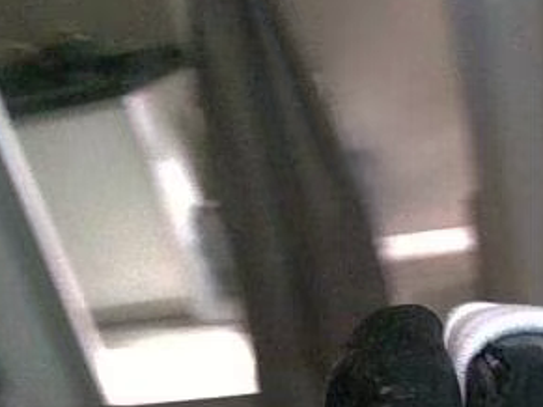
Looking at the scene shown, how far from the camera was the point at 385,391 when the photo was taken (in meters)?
0.07

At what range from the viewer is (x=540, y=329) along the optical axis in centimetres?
8.7

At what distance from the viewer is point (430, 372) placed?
0.07m

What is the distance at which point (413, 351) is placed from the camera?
76mm
